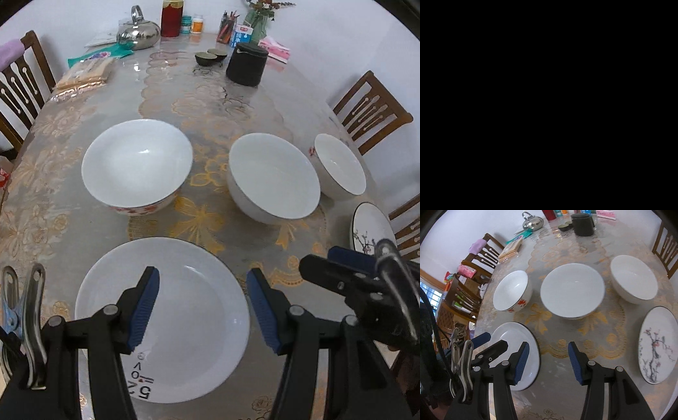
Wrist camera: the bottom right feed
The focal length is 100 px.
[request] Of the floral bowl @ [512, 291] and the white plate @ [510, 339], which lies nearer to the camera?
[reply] The white plate
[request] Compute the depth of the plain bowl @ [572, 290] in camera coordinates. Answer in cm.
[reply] 21 centimeters
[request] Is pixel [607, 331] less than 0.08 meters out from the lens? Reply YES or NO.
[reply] NO
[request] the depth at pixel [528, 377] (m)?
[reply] 0.19 meters
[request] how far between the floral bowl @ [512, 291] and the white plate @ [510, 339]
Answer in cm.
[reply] 15 centimeters
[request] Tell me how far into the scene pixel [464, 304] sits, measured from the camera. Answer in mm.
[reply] 588 millimeters
